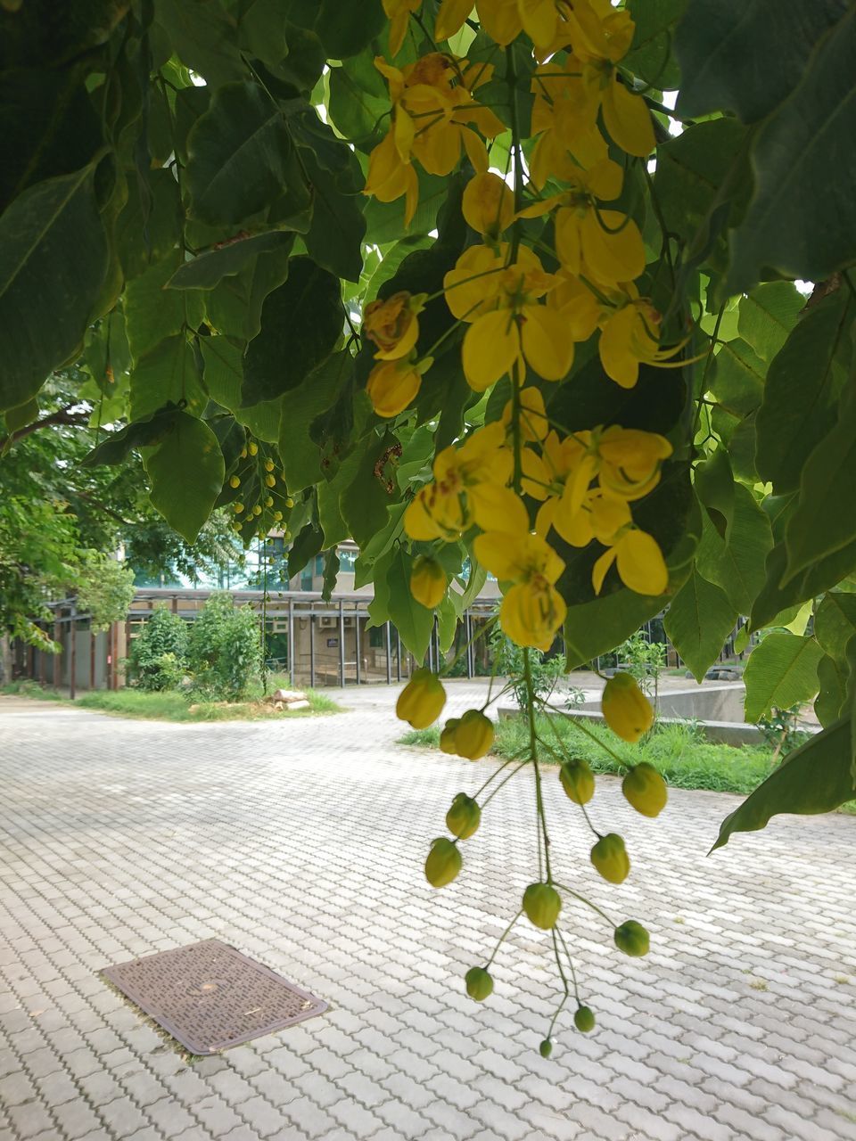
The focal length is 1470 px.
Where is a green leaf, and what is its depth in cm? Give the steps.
Position in the image: (703, 184)
Edge pixels: (699, 251), (710, 120)
Apparent size = √((710 − 699)² + (251 − 120)²) = 131 px
Actual size ≈ 6.7 cm
Depth = focal length × actual size ÷ apparent size = 1470 × 6.7 ÷ 131 = 75.2 cm
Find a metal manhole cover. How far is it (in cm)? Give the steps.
Position in the image: (211, 994)
Edge pixels: (102, 973), (321, 1013)
Apparent size = √((321 − 102)² + (1013 − 973)²) = 223 px
Actual size ≈ 65.8 cm
Depth = focal length × actual size ÷ apparent size = 1470 × 65.8 ÷ 223 = 433.7 cm
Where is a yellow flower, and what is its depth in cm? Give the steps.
Position in the image: (506, 317)
Edge pixels: (468, 250), (545, 379)
Apparent size = √((545 − 468)² + (379 − 250)²) = 150 px
Actual size ≈ 6.2 cm
Depth = focal length × actual size ÷ apparent size = 1470 × 6.2 ÷ 150 = 60.8 cm
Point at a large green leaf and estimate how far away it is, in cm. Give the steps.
Position in the image: (293, 331)
Edge pixels: (256, 403), (325, 269)
Apparent size = √((325 − 256)² + (403 − 269)²) = 151 px
Actual size ≈ 8.7 cm
Depth = focal length × actual size ÷ apparent size = 1470 × 8.7 ÷ 151 = 84.7 cm
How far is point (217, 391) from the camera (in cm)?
115.4
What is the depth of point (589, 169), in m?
0.648
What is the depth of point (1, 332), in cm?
62.9
